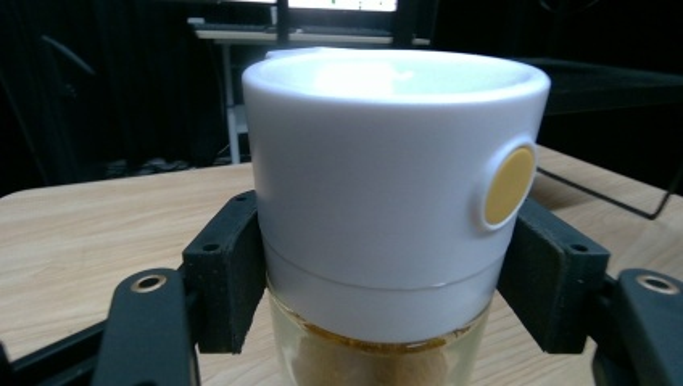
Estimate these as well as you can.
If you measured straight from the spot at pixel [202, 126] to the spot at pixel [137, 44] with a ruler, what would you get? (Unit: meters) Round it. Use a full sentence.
The segment joining the spot at pixel [202, 126] and the spot at pixel [137, 44] has a length of 0.40 m.
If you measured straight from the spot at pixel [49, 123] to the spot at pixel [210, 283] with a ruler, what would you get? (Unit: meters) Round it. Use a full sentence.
The segment joining the spot at pixel [49, 123] and the spot at pixel [210, 283] has a length of 1.14 m.
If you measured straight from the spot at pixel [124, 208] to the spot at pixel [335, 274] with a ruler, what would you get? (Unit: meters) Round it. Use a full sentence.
The segment joining the spot at pixel [124, 208] and the spot at pixel [335, 274] has a length of 0.32 m.
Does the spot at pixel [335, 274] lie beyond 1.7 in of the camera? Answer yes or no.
yes
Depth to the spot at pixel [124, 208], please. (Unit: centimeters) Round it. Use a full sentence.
Measured from the camera, the spot at pixel [124, 208] is 31 cm away.
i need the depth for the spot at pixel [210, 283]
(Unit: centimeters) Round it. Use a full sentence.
Measured from the camera, the spot at pixel [210, 283] is 7 cm away.
